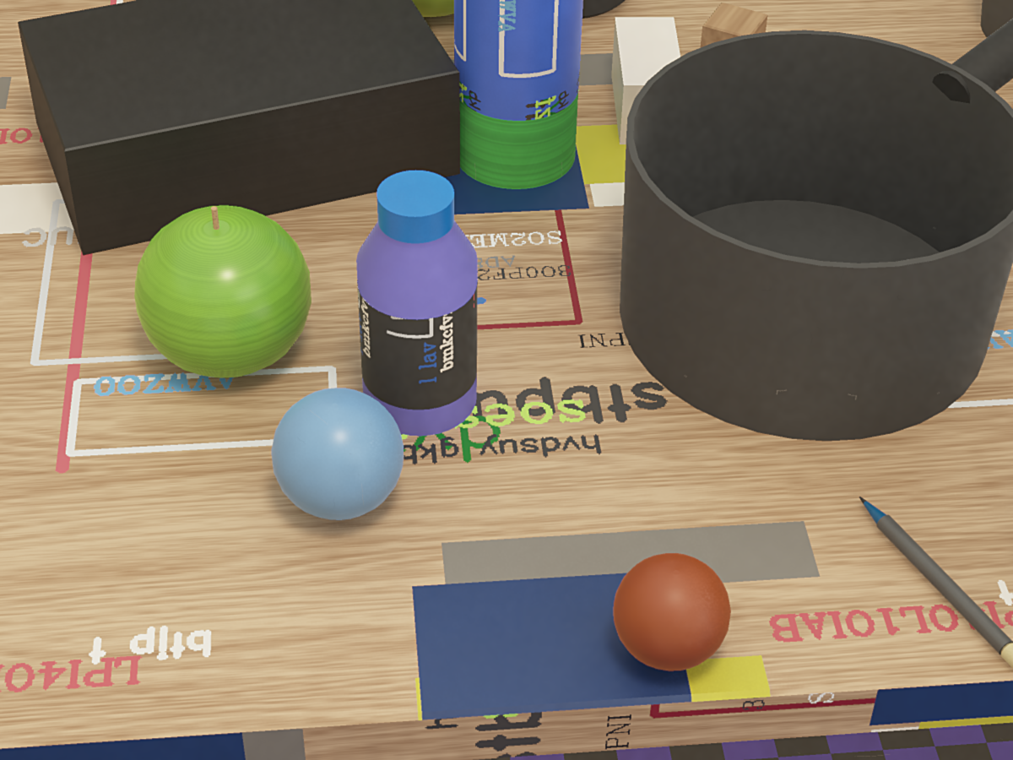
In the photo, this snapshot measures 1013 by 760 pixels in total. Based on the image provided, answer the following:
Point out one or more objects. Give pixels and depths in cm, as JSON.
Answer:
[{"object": "bottle", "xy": [419, 306], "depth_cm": 73.0}]

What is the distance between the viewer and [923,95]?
83.5 cm

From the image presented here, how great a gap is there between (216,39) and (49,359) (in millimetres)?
184

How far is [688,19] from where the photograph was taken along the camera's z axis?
1.023 m

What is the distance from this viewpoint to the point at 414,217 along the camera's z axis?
711 mm

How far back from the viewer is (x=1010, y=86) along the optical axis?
3.209ft

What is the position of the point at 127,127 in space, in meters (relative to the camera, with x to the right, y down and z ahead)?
(-0.170, -0.113, 0.834)

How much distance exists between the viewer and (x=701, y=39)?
0.975 m

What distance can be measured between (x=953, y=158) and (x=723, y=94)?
10.7 cm

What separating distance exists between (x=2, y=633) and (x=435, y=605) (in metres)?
0.162

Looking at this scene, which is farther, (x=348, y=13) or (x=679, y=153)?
(x=348, y=13)

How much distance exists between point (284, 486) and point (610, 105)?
0.332 meters

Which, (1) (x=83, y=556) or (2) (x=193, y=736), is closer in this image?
(2) (x=193, y=736)

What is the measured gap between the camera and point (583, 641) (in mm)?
697

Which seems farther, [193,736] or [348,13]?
[348,13]

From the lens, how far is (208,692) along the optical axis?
677 millimetres

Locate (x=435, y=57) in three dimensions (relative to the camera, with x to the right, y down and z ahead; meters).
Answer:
(-0.034, -0.153, 0.881)

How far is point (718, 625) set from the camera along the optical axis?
2.186ft
